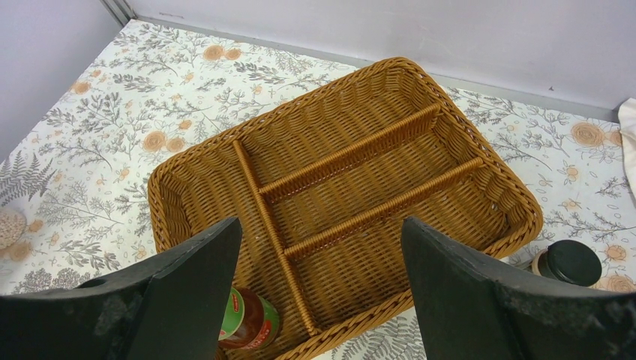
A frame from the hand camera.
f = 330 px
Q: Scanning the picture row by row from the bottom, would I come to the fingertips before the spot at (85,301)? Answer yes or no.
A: No.
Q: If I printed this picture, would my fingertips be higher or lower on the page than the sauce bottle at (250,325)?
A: The fingertips are higher in the picture.
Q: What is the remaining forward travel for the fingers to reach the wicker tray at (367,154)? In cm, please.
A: 23 centimeters from the fingertips.
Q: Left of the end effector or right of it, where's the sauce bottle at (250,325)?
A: Looks like left.
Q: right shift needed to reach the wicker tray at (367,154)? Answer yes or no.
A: yes
